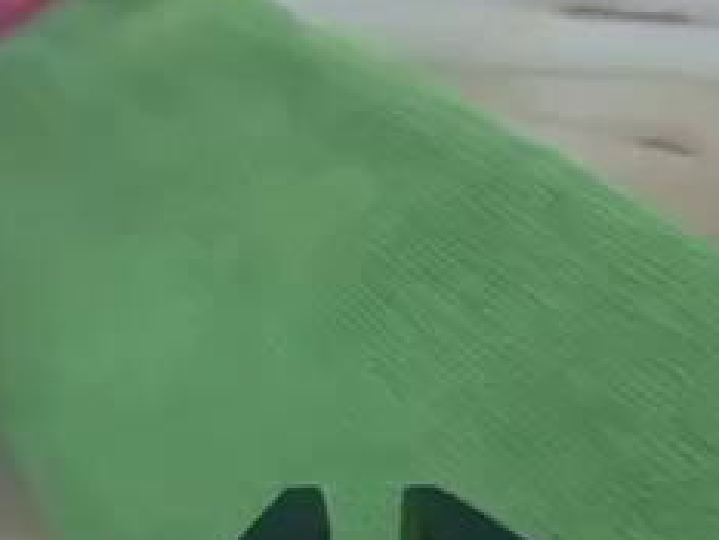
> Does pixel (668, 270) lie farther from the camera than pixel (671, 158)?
no
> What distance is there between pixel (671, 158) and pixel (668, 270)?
1.3 inches
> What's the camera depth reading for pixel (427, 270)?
6.8 inches
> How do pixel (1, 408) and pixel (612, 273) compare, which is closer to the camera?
pixel (612, 273)
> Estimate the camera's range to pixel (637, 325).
6.0 inches
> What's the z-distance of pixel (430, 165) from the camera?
7.3 inches
